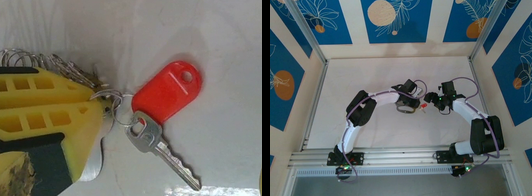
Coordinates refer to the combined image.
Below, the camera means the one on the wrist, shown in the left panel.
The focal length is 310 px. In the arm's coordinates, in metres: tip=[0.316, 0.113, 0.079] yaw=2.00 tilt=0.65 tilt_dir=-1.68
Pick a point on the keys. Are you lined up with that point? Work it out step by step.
Keys: pixel (167, 92)
Spot straight below the gripper: (220, 110)
Error right in the picture ≈ -0.028 m
Error up in the picture ≈ 0.006 m
Picture right, in the arm's axes = (cos(yaw), sin(yaw)) = (cos(2.00), sin(2.00)) = (-0.416, 0.909)
Picture up, in the arm's axes = (-sin(yaw), cos(yaw)) = (-0.909, -0.416)
Move = error right * picture right + error up * picture up = -0.028 * (-0.416, 0.909) + 0.006 * (-0.909, -0.416) = (0.006, -0.028) m
Target = tip + move = (0.316, 0.113) + (0.006, -0.028) = (0.322, 0.085) m
Length of the move = sqrt(0.006^2 + (-0.028)^2) = 0.029 m
Lined up (within 0.02 m)? 0.029 >= 0.02, so no
